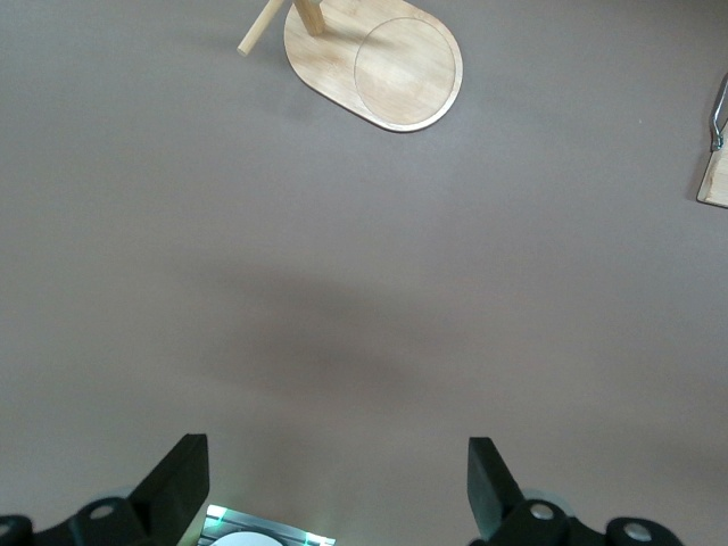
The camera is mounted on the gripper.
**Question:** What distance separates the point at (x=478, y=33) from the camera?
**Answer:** 51 cm

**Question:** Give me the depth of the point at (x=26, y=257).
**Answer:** 58 cm

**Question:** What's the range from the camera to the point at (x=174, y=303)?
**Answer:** 59 cm

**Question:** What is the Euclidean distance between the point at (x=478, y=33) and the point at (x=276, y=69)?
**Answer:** 24 cm

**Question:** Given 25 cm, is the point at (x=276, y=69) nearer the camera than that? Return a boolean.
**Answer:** False

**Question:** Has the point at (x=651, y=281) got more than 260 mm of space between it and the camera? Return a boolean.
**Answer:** True

